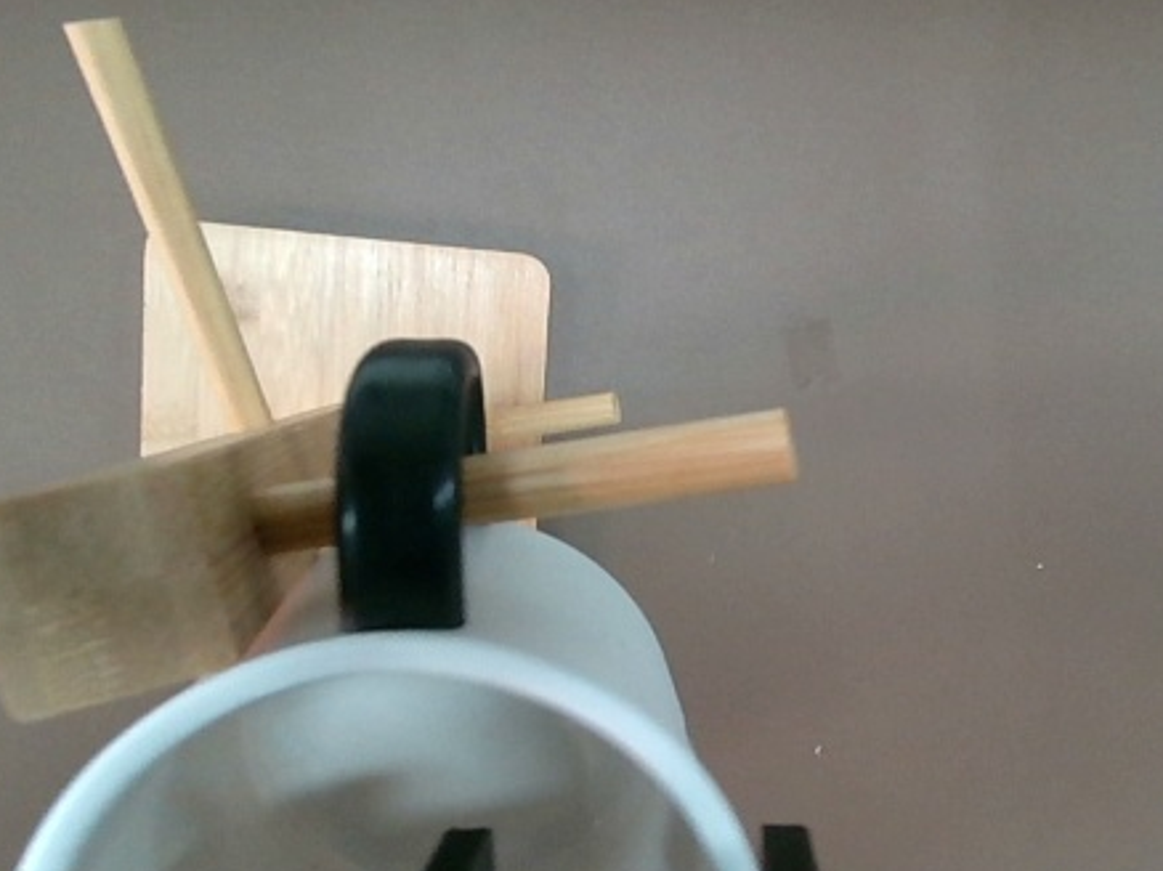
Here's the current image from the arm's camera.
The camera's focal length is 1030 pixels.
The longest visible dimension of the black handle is 1.5 inches.
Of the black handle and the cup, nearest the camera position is the black handle.
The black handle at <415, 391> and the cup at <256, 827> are 3.8 inches apart.
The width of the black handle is 0.6 inches.
